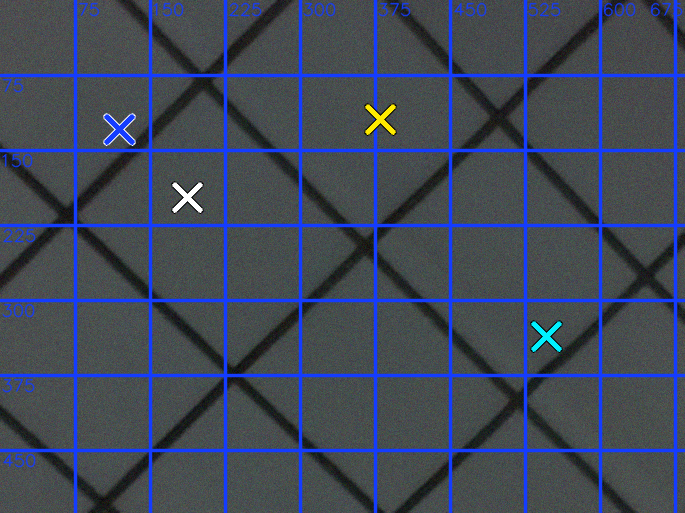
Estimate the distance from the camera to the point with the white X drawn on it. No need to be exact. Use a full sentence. The point with the white X drawn on it sits 28 centimeters from the camera.
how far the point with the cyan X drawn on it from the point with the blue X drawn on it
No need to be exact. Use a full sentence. The distance from the point with the cyan X drawn on it to the point with the blue X drawn on it is 10 centimeters.
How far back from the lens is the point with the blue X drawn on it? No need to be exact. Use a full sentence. The camera is separated from the point with the blue X drawn on it by 29 centimeters.
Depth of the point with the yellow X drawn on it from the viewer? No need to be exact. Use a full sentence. Along the camera's viewing axis, the point with the yellow X drawn on it is 28 centimeters out.
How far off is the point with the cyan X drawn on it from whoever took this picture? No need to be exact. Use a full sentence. The camera's distance to the point with the cyan X drawn on it comes out to 29 centimeters.
